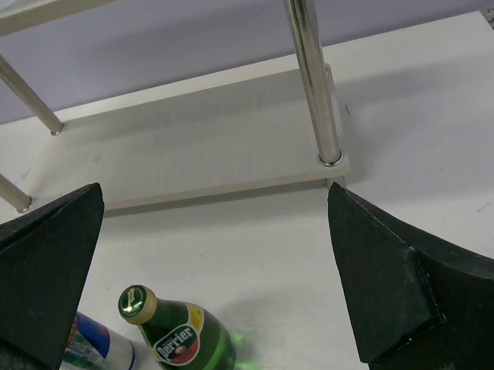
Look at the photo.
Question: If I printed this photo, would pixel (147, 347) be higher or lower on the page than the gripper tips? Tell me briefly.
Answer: Pixel (147, 347) is lower in the photo.

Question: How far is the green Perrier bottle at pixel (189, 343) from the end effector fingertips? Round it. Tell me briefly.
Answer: About 0.25 m from the green Perrier bottle at pixel (189, 343).

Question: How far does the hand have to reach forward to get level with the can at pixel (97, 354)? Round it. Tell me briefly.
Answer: Around 0.01 m to go.

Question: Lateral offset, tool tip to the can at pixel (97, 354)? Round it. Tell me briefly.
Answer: Something like 0.13 m to the left.

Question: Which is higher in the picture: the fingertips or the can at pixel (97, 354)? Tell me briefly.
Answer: The fingertips are higher in the picture.

